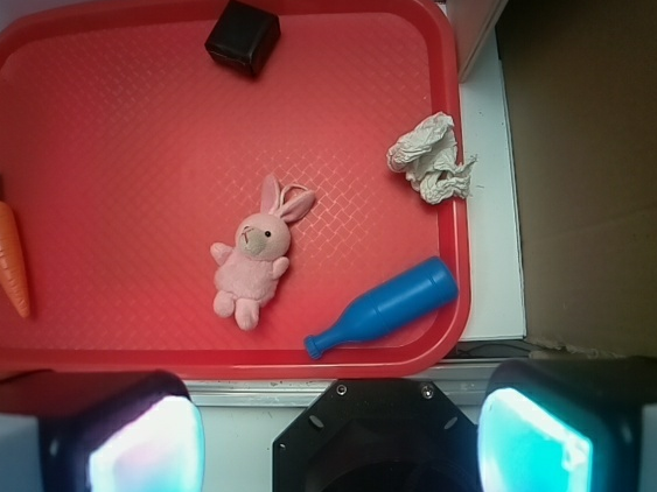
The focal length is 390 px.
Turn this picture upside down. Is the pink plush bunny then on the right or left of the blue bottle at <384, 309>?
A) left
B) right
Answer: B
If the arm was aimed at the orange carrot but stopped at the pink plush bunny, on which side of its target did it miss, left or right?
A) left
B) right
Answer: B
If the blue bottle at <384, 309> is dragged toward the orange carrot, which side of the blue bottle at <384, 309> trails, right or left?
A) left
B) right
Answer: B
